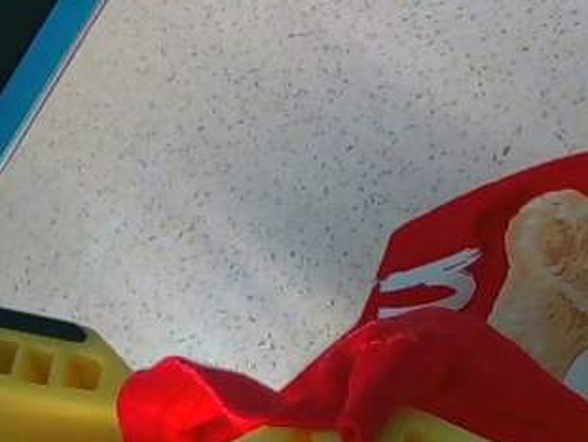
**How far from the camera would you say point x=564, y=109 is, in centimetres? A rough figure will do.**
Roughly 34 cm from the viewpoint.

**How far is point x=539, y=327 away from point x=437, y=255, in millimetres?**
Roughly 58 mm in a straight line.

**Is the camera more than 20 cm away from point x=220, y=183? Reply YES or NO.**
YES

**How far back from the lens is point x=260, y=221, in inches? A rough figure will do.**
It's 18 in away.

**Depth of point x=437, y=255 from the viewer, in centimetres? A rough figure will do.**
I'd say 33 cm.

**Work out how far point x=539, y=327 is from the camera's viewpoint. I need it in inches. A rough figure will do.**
Around 12 in.

